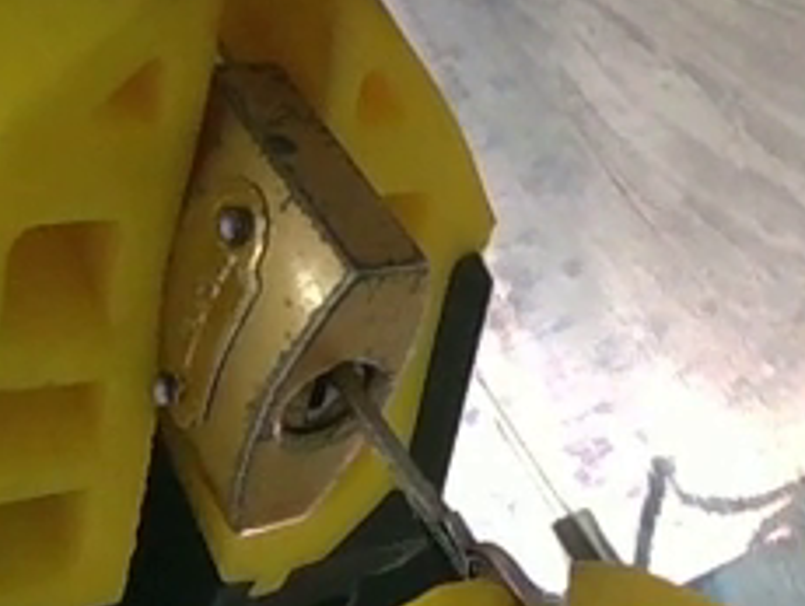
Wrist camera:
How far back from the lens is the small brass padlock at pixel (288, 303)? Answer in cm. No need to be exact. 10 cm
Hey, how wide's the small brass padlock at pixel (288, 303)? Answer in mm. 21 mm
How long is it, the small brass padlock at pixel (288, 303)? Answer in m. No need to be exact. 0.03 m
